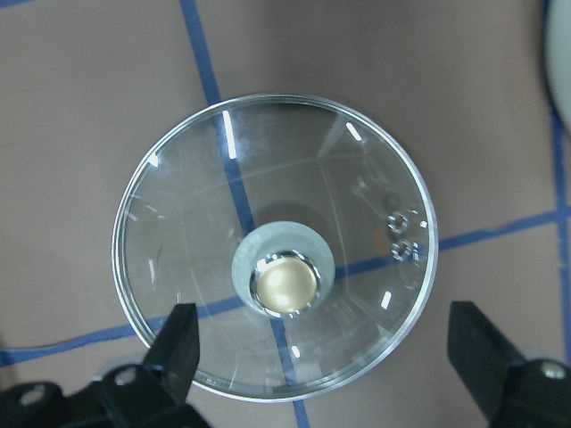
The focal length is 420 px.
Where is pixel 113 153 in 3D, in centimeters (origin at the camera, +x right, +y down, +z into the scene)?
(-12.4, -4.1, 29.0)

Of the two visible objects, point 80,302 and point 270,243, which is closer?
point 270,243

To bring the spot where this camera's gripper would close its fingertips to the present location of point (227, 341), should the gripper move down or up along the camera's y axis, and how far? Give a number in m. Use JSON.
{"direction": "down", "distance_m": 0.063}

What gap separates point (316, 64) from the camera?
0.289 metres

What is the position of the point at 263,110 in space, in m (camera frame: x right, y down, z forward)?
(-0.020, -0.072, 0.292)

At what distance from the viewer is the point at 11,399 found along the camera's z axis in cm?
9.1

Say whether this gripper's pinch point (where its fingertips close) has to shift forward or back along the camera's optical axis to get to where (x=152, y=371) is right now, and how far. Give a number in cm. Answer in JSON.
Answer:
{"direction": "back", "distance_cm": 5.2}

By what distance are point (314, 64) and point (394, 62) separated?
57mm

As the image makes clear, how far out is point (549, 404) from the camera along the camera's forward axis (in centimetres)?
8.7

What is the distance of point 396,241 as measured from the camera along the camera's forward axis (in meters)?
0.323

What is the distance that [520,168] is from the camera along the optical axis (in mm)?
319

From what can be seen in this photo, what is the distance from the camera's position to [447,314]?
1.123 feet

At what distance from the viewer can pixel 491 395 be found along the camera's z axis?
0.113 metres

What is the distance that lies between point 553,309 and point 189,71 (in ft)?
1.136

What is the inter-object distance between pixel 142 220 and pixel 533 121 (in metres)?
0.298

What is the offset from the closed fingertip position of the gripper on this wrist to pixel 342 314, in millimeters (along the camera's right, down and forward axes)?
(28, 43, 174)

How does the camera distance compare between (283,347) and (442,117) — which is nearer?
(442,117)

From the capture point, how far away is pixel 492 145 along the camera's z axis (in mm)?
313

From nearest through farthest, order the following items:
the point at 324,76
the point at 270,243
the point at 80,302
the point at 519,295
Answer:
the point at 270,243 → the point at 324,76 → the point at 80,302 → the point at 519,295

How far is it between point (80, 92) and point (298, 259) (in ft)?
0.601

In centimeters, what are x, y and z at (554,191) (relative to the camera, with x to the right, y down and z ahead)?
(20.5, -1.6, 32.6)

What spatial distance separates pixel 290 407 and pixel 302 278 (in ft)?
0.514

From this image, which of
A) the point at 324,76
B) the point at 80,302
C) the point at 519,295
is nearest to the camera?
the point at 324,76

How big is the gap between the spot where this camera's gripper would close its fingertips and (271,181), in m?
0.160

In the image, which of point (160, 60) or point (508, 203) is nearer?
point (160, 60)

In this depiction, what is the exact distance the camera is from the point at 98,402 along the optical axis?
0.093 meters

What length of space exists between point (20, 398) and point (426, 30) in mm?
301
